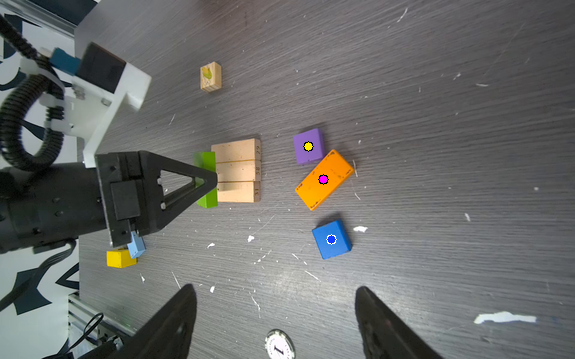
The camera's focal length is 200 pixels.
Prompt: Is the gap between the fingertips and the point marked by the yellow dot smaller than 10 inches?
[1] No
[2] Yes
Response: [2]

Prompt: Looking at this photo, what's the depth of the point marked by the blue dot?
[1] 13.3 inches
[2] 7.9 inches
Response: [2]

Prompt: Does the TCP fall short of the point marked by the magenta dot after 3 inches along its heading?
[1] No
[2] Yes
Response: [2]

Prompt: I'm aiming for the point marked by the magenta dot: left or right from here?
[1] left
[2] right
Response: [2]

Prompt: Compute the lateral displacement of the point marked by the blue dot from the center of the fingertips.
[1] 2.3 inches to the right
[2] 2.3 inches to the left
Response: [1]

